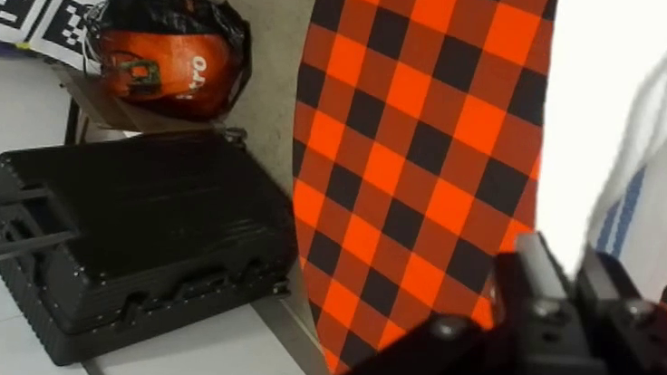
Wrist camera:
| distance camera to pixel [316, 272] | 0.739 m |
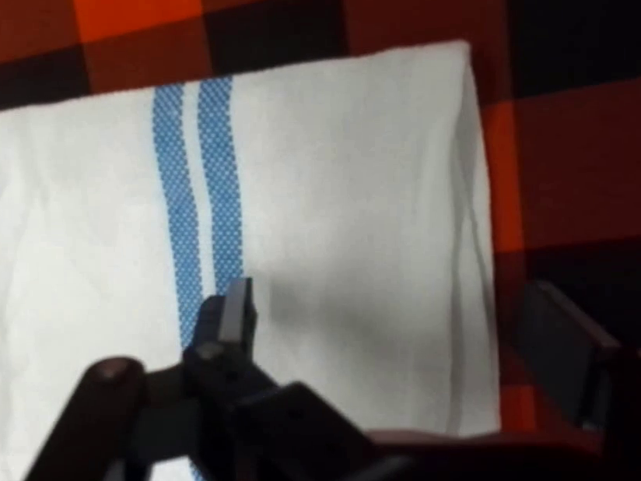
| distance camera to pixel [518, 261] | 0.167 m |
